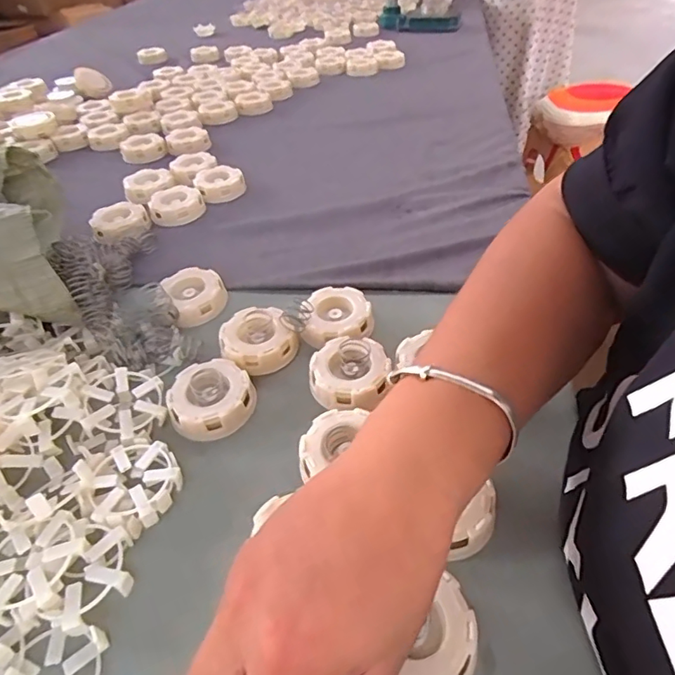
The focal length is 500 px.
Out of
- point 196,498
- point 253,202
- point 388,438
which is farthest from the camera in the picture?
point 253,202

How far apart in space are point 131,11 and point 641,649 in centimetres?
169.1

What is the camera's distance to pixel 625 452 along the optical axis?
0.737ft

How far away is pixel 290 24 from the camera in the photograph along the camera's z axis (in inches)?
46.91

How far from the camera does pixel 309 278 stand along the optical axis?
480mm

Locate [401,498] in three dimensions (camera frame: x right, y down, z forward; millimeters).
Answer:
(25, 64, 202)

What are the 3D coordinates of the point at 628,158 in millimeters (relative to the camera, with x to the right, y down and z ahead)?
(155, -95, 265)

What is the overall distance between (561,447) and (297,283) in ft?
0.874

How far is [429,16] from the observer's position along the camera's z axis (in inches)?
44.30

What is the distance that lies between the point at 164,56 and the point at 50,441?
1002mm

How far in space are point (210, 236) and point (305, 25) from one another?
2.966 feet

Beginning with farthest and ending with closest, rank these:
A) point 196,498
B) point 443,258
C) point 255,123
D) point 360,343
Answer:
1. point 255,123
2. point 443,258
3. point 360,343
4. point 196,498

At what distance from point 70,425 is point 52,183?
1.065ft

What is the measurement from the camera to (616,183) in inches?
10.71

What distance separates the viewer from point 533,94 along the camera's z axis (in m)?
1.439

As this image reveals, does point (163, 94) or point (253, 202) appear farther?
point (163, 94)

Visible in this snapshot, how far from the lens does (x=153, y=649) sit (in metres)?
0.269

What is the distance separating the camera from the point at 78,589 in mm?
278

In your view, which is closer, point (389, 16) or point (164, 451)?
point (164, 451)

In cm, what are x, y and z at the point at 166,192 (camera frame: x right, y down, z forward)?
(-19.8, -16.9, 57.7)

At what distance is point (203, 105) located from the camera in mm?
802

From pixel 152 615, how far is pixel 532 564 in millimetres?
213

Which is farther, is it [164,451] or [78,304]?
[78,304]
